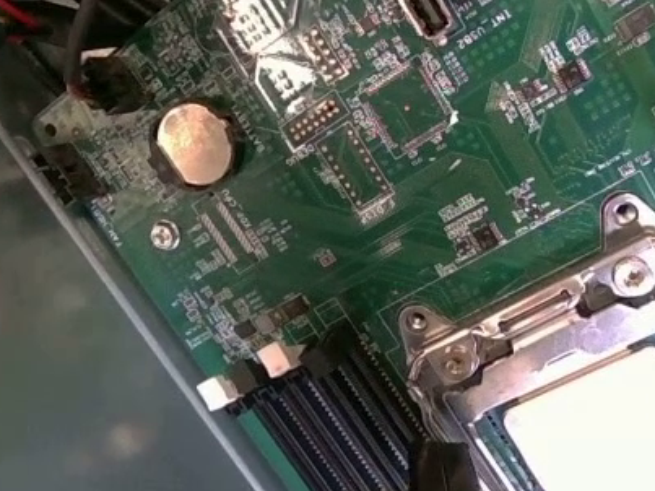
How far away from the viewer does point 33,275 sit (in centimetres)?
16.1

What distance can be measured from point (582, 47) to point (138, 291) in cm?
12.9

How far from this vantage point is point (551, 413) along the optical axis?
150 millimetres

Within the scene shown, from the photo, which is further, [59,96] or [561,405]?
[59,96]

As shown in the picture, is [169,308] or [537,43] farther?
[169,308]

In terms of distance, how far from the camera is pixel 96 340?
16.7cm

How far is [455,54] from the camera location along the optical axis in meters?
0.141

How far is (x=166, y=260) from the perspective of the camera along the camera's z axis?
7.03 inches

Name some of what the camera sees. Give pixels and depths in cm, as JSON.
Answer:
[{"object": "cpu", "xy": [623, 428], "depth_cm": 14.5}, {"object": "coin battery", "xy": [192, 143], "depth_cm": 16.0}, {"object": "green motherboard", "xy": [522, 62], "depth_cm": 13.7}]

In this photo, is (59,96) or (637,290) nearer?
(637,290)

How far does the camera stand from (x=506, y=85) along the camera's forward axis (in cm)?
14.0

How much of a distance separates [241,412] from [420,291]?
56 mm

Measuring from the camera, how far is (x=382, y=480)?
6.90 inches

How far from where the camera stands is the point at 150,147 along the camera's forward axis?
0.536 ft

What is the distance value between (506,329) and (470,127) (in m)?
0.048

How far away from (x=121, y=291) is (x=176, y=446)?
0.144 ft

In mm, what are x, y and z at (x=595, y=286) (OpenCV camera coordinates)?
(62, 10, 143)

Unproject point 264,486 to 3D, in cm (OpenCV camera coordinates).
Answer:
(-1.8, 6.9, 18.4)
